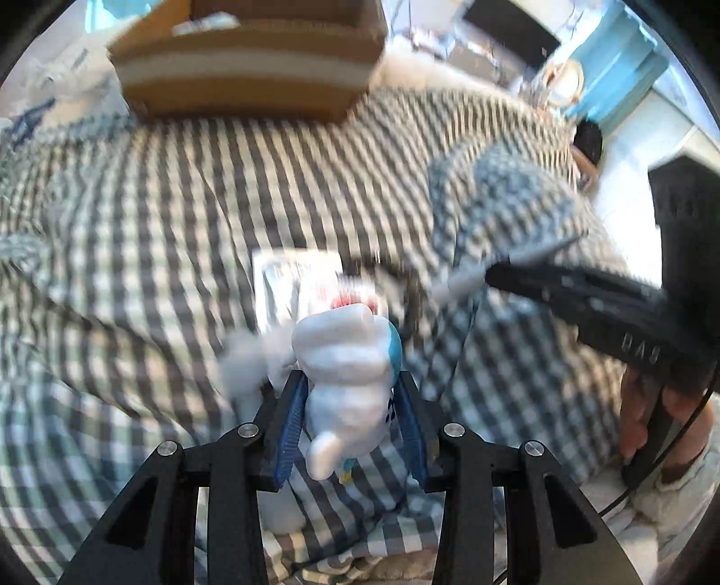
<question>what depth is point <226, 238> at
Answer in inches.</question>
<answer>Around 6.9 inches.</answer>
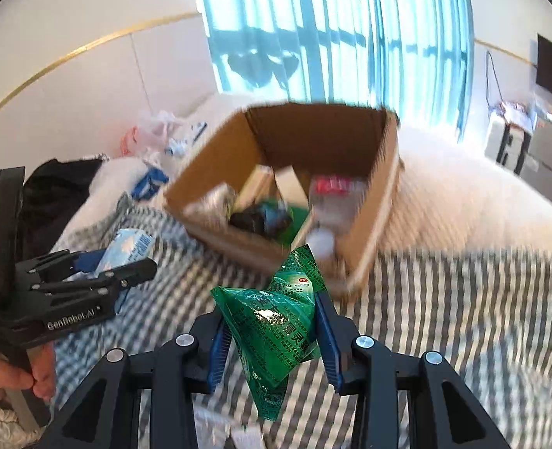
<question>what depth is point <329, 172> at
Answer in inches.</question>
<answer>Around 15.2 inches.</answer>
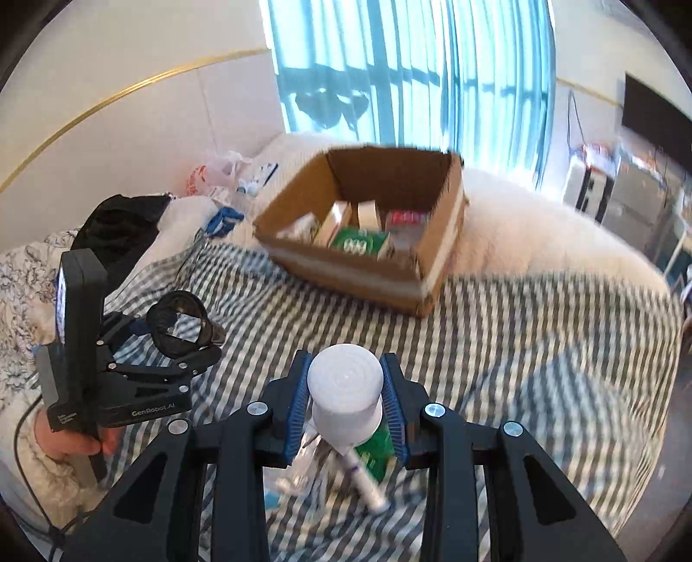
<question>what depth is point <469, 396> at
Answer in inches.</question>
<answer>Around 10.9 inches.</answer>
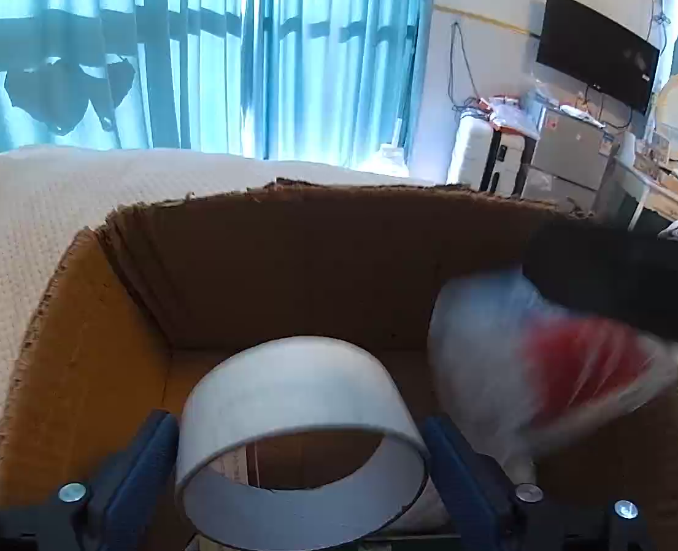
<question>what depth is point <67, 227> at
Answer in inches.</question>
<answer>Around 12.8 inches.</answer>
